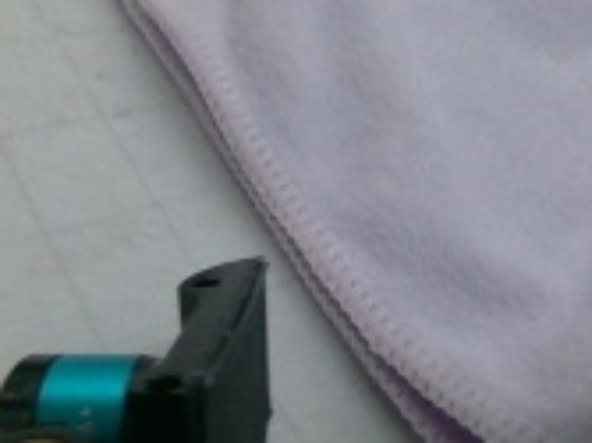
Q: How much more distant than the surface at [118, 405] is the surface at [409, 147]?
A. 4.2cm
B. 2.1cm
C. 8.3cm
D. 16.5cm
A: C.
